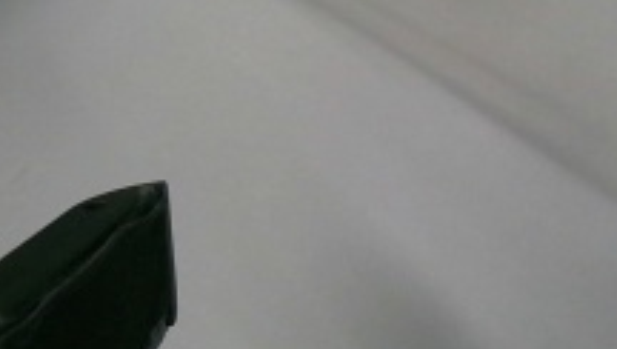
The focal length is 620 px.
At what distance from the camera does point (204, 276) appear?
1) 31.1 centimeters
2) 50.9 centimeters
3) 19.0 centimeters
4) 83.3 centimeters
3)
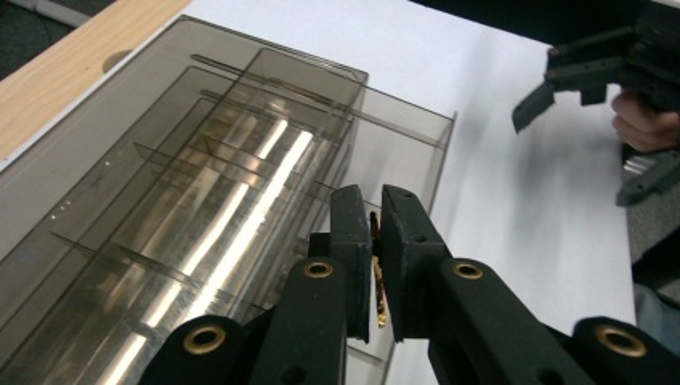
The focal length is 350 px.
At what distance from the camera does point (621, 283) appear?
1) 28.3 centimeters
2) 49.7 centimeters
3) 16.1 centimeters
1)
